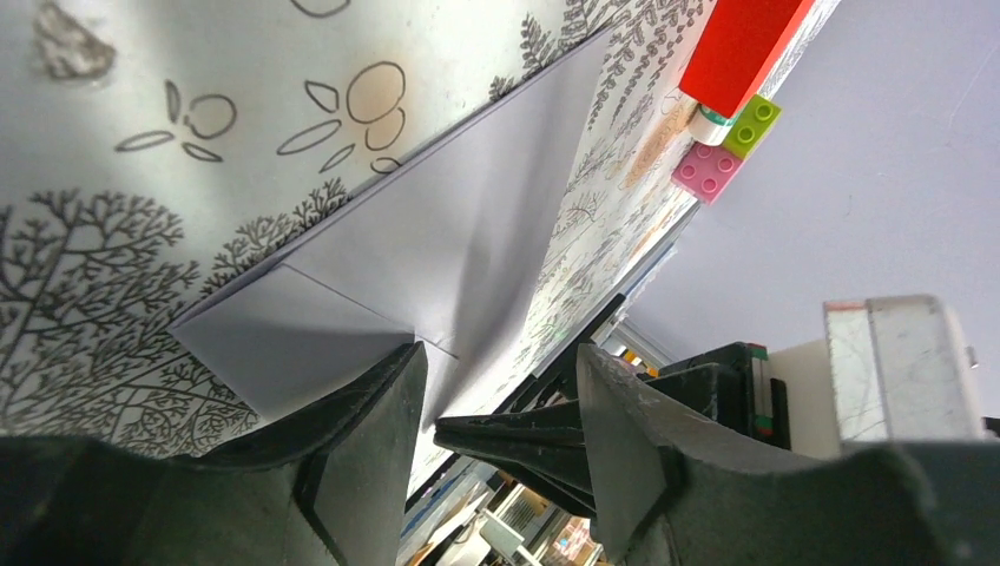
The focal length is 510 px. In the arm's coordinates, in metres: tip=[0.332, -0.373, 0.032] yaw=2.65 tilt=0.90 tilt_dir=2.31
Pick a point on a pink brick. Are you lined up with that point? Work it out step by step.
Pink brick: pixel (710, 165)
Where the gripper would land if lowered straight down: (444, 310)
Gap right in the image ≈ 0.214 m
Gap up in the image ≈ -0.120 m (as if seen from straight overhead; perspective puts the point's pixel above the landing spot)
Image right, in the arm's axes = (cos(yaw), sin(yaw)) = (cos(2.65), sin(2.65)) = (-0.882, 0.472)
Image up, in the arm's axes = (-sin(yaw), cos(yaw)) = (-0.472, -0.882)
Move = gap right · image right + gap up · image up = 0.214 · (-0.882, 0.472) + (-0.120) · (-0.472, -0.882) = (-0.132, 0.207) m
Target = tip + move = (0.332, -0.373) + (-0.132, 0.207) = (0.200, -0.166) m
Length of the move = √((-0.132)² + 0.207²) = 0.246 m
Lined up (within 0.02 m)? 0.246 ≥ 0.02, so no
